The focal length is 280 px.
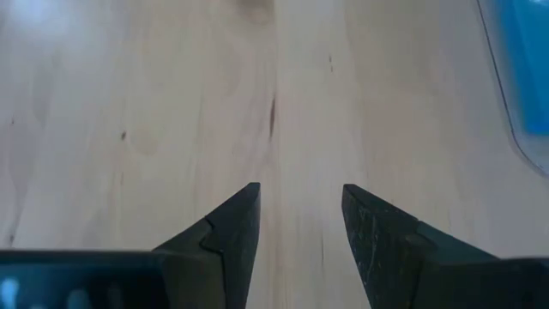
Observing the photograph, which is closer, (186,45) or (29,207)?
(29,207)

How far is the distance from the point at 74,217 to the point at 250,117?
0.112 meters

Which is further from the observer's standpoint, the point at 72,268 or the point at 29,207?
the point at 29,207

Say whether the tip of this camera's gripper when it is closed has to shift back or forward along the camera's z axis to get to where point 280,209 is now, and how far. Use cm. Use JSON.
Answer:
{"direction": "forward", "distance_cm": 3.9}

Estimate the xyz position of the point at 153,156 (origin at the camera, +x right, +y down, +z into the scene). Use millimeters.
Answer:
(-71, 1, 161)

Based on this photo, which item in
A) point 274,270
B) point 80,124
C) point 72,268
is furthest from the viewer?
point 80,124

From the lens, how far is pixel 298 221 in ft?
0.480

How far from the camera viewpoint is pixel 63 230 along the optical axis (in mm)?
147

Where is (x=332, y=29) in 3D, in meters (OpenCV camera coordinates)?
(0.039, -0.085, 0.189)

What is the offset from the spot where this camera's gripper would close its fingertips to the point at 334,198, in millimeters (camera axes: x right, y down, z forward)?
(22, 5, 41)

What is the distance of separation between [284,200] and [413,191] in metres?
0.070

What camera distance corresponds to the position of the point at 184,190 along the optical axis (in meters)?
0.153

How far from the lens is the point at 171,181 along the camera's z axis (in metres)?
0.155

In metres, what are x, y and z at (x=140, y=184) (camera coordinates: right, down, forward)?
(-0.076, 0.016, 0.155)

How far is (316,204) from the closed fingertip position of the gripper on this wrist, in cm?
4.2

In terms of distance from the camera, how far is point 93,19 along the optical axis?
0.651ft

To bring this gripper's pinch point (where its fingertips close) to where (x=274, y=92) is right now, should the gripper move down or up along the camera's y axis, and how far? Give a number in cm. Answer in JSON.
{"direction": "up", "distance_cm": 5.7}

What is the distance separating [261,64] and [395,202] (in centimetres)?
11.6

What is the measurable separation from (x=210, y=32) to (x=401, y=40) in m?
0.130

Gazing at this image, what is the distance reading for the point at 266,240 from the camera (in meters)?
0.143

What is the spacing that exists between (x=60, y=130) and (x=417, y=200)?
0.212 m

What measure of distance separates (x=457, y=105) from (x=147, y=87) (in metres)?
0.193

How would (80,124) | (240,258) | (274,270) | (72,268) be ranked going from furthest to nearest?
(80,124), (274,270), (240,258), (72,268)

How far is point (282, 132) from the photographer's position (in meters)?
0.164

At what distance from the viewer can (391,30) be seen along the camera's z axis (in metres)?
0.188

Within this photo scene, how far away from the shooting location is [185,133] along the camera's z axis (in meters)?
0.165

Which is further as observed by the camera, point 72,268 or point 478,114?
point 478,114
